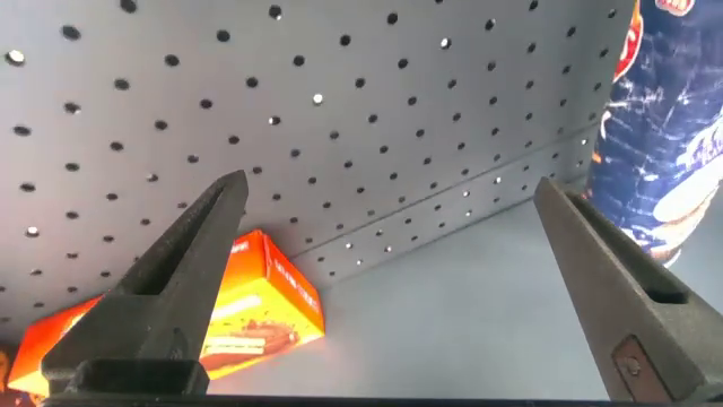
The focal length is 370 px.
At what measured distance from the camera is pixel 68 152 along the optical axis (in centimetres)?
17.1

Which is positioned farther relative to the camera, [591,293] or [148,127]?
[148,127]

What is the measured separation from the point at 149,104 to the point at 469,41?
0.160m

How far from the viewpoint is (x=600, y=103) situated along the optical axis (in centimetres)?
26.2

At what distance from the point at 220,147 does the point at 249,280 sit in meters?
0.077

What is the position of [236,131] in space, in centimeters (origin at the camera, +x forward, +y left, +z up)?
(19.0, 6.4, 4.0)

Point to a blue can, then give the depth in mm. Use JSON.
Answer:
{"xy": [667, 147], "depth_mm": 172}

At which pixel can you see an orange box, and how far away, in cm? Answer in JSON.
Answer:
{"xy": [254, 300], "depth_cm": 22.6}

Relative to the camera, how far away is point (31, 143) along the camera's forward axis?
16.4 cm

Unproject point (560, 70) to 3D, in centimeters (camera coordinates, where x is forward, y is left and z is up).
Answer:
(23.0, -12.3, 8.6)

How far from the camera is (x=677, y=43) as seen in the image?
0.477ft

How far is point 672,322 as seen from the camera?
73 mm

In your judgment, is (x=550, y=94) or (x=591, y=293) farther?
(x=550, y=94)

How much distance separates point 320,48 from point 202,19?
5.1 cm

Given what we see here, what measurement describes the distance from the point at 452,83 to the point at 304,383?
223mm

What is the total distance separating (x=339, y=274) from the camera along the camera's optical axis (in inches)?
11.75

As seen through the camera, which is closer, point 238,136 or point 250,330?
point 238,136

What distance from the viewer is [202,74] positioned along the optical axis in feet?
0.545

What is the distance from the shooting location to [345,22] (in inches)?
6.67
